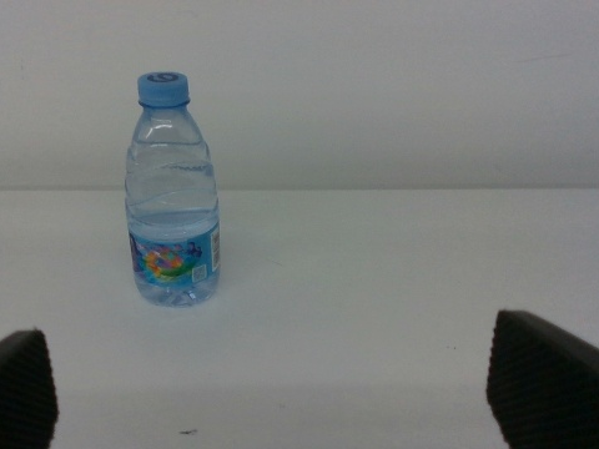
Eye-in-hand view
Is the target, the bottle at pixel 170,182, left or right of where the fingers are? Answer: left
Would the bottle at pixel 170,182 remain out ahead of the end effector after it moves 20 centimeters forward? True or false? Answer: true
